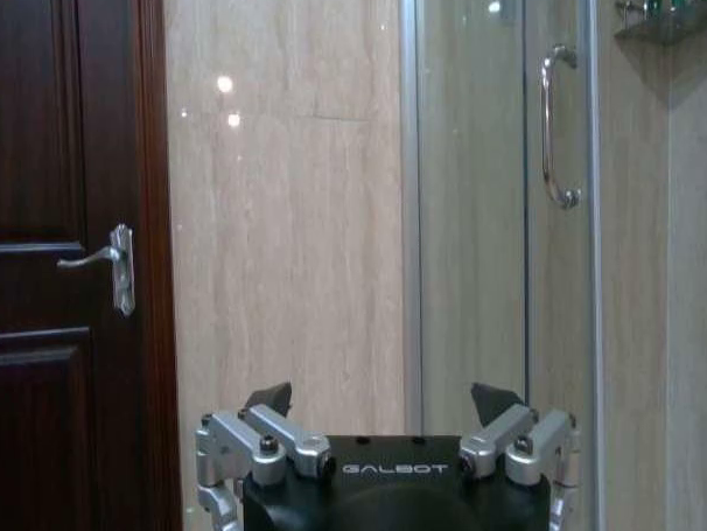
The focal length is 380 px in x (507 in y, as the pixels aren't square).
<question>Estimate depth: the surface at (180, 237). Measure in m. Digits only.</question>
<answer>0.784</answer>
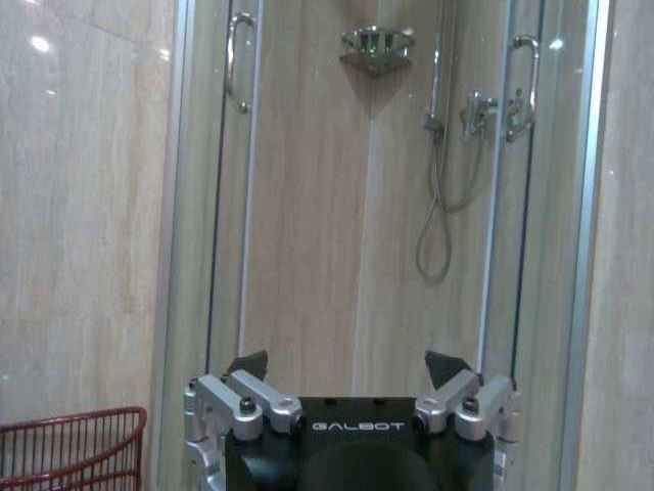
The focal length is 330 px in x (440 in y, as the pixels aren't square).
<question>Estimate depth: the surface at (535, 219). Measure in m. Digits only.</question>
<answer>0.903</answer>
